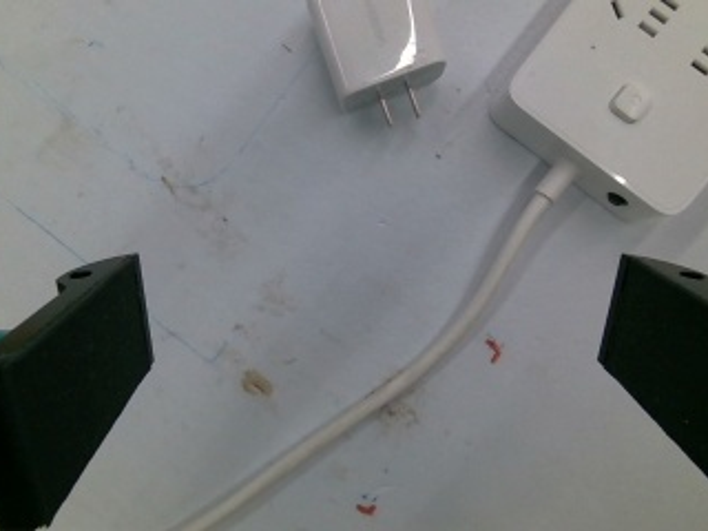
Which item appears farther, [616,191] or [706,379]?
[616,191]

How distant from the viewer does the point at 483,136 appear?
0.736 feet

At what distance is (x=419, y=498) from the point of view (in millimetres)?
227

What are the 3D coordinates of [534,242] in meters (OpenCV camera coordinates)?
(0.083, -0.011, 0.224)

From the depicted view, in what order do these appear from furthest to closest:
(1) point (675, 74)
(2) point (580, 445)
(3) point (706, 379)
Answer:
(2) point (580, 445) > (1) point (675, 74) > (3) point (706, 379)

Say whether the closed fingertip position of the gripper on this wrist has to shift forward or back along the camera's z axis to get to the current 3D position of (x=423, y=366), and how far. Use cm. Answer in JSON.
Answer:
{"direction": "forward", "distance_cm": 10.9}

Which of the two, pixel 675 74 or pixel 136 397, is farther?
pixel 136 397

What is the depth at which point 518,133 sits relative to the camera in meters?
0.215

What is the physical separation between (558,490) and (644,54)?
192 mm

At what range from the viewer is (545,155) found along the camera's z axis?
0.216 meters

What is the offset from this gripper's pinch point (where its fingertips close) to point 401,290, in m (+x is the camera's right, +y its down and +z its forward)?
(0.018, 0.004, 0.112)

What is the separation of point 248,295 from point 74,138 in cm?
11.6

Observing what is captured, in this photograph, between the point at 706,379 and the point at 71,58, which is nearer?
the point at 706,379

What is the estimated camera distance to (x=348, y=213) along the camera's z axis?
0.743 ft

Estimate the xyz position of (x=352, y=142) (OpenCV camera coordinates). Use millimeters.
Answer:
(-1, -58, 226)

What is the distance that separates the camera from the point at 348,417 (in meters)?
0.225

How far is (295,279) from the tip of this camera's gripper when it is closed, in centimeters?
11.8

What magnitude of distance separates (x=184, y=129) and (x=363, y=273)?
110mm

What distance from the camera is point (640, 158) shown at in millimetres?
194

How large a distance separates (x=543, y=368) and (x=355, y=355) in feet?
0.285

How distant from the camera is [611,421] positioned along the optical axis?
22.5 cm

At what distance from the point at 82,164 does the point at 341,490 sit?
0.201 meters

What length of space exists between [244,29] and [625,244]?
0.204 m

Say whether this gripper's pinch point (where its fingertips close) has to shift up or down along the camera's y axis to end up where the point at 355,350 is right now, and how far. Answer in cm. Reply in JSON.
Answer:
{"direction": "down", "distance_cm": 3.3}

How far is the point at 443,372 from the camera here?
22.6 centimetres

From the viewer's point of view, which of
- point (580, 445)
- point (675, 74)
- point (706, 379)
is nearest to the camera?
point (706, 379)

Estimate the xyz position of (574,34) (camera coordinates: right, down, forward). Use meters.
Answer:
(0.088, -0.092, 0.195)
